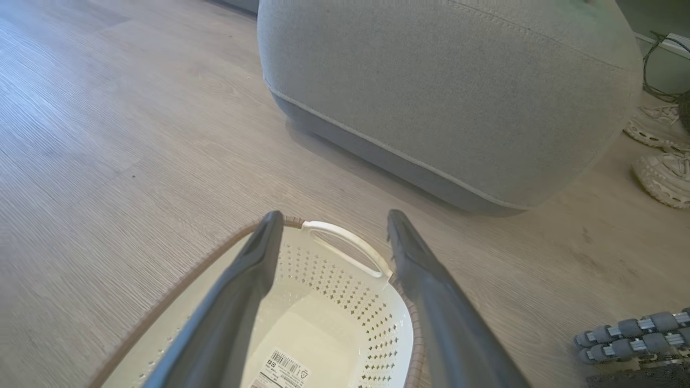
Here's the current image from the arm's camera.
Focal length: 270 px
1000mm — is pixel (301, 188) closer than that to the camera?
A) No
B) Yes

B)

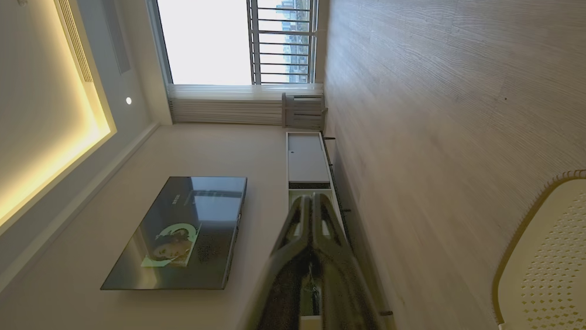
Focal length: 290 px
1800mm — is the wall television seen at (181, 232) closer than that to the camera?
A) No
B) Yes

A)

